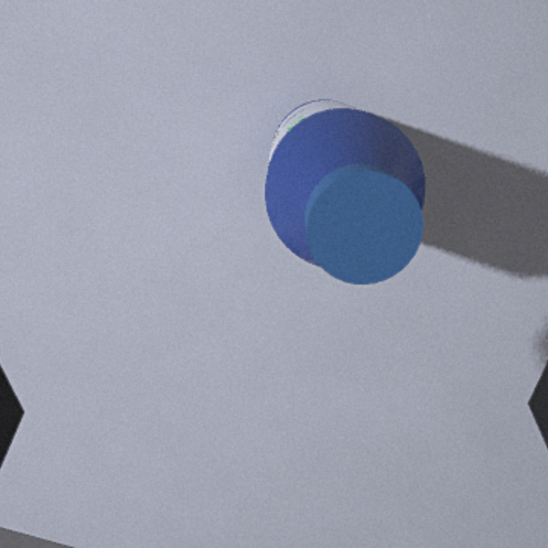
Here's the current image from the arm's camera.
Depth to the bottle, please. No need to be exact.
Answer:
About 134 mm.
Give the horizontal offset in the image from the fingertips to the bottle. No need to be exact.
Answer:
Right 18 mm.
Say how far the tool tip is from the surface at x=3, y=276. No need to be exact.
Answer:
About 249 mm.
